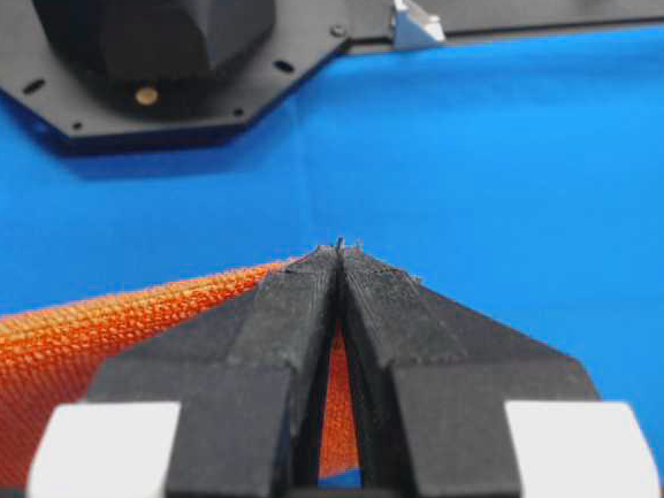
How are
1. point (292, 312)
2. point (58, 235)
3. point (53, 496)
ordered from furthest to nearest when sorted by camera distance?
point (58, 235)
point (292, 312)
point (53, 496)

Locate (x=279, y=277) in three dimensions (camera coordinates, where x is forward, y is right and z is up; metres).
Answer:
(0.120, -0.009, -0.005)

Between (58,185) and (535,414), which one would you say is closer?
(535,414)

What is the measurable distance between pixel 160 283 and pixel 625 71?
277mm

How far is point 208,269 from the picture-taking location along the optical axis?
0.336 m

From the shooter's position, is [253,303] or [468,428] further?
[253,303]

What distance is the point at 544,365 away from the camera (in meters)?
0.079

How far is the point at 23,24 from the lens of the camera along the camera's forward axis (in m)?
0.405

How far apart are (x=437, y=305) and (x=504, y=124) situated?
301mm

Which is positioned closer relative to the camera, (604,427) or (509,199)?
(604,427)

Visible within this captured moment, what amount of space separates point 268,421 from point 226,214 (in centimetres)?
28.8

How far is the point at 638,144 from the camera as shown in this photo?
0.381 meters

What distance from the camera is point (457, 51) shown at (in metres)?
0.416

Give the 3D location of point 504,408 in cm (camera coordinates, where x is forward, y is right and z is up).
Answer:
(7.2, 1.7, -1.6)

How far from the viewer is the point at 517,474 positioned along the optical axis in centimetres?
6.5

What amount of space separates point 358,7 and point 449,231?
0.168 meters

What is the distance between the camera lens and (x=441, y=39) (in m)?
0.413

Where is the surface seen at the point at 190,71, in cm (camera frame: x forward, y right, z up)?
(37.1, -7.2, 9.0)

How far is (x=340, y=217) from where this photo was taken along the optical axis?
0.353 meters

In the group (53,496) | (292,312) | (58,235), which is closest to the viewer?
(53,496)

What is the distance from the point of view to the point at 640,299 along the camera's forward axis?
33.1 cm

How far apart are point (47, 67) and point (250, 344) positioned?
349 mm

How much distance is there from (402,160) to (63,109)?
0.174 m
